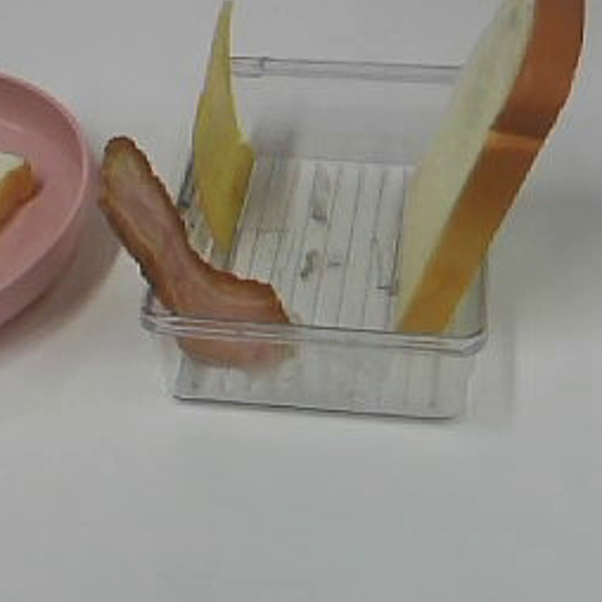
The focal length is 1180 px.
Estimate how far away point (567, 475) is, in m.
0.450
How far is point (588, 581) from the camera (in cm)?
41.8
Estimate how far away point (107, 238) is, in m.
0.551
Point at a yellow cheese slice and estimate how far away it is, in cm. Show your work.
Position in the image: (223, 155)
Endpoints: (222, 3), (222, 247)
Size in pixels = 247 - 3 = 244 px
True size ≈ 10.4 cm
Depth = focal length × true size / size in pixels = 1180 × 10.4 / 244 = 50.3 cm
